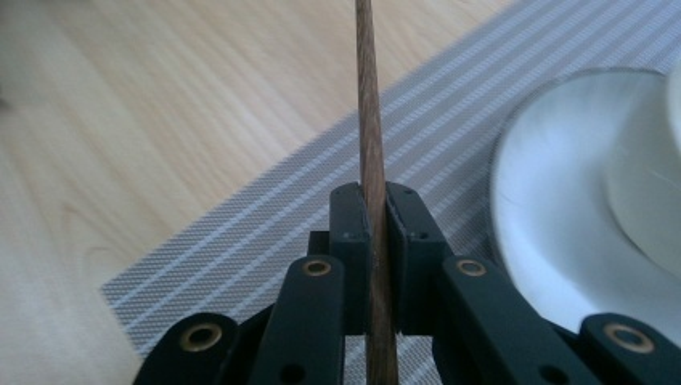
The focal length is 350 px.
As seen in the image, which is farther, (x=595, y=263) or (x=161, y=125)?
(x=161, y=125)

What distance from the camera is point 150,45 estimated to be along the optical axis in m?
0.225

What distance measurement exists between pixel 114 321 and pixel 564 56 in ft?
1.014

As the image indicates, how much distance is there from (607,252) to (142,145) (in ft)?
0.849

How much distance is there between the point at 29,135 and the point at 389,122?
0.208 metres

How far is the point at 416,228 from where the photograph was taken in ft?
0.265

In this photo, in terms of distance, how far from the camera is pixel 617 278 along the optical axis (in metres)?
0.173

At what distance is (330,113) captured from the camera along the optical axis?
0.693ft

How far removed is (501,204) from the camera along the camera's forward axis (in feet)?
0.567

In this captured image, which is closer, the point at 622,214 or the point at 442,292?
the point at 442,292

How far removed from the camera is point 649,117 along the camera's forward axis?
0.140m

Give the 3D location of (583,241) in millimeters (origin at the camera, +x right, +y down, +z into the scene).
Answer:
(127, 26, 180)

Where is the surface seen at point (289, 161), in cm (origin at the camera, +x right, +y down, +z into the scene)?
(-2.8, -1.8, 19.9)

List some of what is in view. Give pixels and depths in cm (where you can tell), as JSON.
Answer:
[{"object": "plate", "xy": [548, 210], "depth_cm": 18.4}, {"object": "stick", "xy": [367, 113]}]

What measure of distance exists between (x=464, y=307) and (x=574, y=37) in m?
0.263

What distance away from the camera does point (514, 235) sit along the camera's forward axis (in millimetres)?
175

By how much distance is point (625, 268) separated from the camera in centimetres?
17.5
